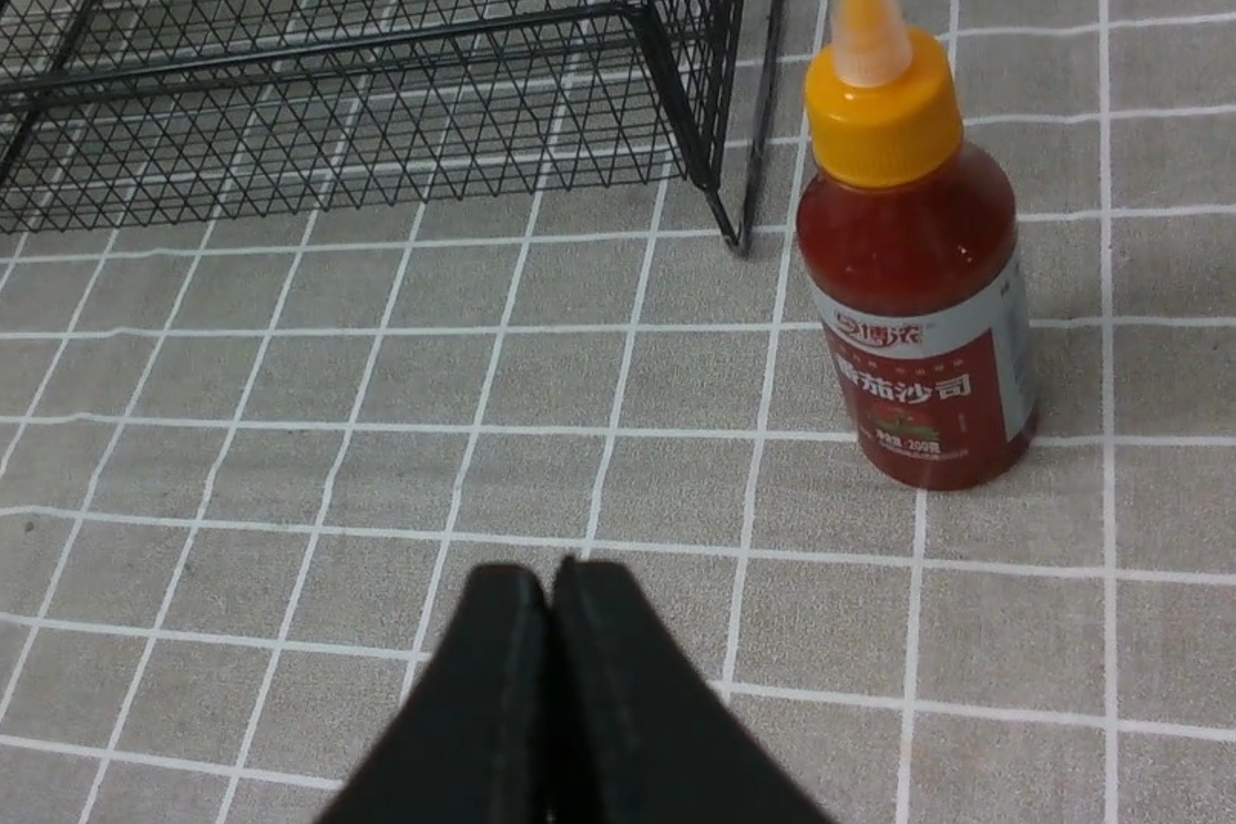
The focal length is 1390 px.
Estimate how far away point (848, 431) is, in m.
0.42
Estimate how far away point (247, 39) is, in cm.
65.7
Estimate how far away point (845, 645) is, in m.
0.38
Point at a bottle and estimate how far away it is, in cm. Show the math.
Location: (905, 221)
Edge pixels: (796, 234), (1015, 209)
Apparent size = √((1015 - 796)² + (234 - 209)²) = 220 px
Actual size ≈ 5.1 cm
Distance from the camera = focal length · actual size / apparent size = 1390 · 5.1 / 220 = 32.2 cm
